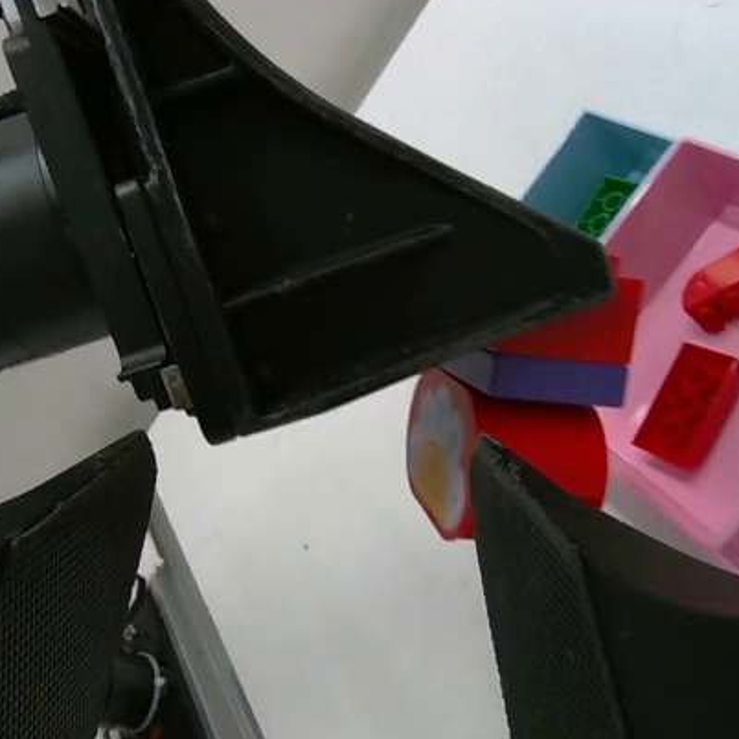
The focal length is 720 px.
[INFO] 3D distance between the red lego brick near 697,396 and the purple brick near 537,379: 27.1 centimeters.
[INFO] the purple brick near 537,379 depth value: 15.6 centimeters.
[INFO] max dimension of the red lego brick near 697,396: 6.4 centimeters.
